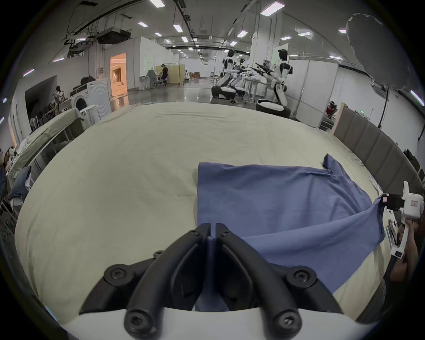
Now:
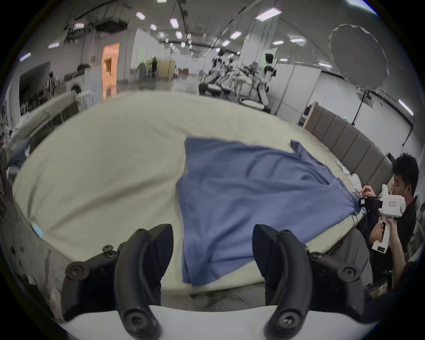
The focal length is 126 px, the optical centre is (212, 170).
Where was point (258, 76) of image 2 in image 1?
[274, 75]
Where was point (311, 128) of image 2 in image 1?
[340, 135]
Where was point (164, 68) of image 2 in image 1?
[174, 74]
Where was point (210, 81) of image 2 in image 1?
[223, 83]
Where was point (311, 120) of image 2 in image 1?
[340, 126]
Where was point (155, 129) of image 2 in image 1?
[141, 194]
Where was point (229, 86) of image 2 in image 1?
[243, 87]
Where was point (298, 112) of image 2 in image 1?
[319, 112]
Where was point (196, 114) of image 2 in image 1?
[208, 144]
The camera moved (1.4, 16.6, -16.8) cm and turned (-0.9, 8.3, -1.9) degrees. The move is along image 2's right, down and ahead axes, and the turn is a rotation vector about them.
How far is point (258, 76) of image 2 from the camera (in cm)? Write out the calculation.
Match in image 1: (274, 75)
Lens distortion: too large to triangulate
Depth ~ 191.5 cm
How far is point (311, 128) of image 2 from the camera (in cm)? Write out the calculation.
Match in image 1: (340, 135)
Lens distortion: too large to triangulate
Depth ~ 109.1 cm
